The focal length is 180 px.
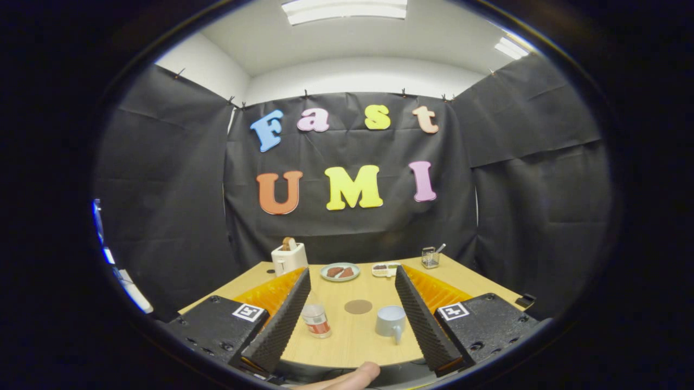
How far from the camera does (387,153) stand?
3.694ft

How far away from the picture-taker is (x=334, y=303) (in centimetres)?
52.7

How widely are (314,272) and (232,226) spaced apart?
713mm

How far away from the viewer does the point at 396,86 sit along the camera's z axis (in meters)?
1.21

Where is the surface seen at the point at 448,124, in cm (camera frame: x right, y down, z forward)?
(76.6, -65.6, 111.6)

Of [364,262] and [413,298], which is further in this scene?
[364,262]

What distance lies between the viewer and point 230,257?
0.96 meters

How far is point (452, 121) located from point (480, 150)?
14.84 inches

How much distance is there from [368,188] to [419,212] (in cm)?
37.7

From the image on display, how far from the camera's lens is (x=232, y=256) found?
0.98 m

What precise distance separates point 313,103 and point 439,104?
104.5cm

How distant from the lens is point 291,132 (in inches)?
44.26

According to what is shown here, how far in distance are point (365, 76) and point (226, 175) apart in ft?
5.03

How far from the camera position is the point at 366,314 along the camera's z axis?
1.441ft

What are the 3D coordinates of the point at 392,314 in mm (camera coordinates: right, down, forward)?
(102, 343, 333)

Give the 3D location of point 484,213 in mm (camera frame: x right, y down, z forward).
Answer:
(953, 135, 984)

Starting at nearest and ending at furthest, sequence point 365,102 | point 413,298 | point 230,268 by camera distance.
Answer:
point 413,298 → point 230,268 → point 365,102

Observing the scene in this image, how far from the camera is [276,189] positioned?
108.2cm

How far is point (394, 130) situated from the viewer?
3.748ft

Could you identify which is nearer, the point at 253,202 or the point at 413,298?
the point at 413,298

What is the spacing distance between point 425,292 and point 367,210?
0.99 m

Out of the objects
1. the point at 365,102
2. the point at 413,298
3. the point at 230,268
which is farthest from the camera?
the point at 365,102
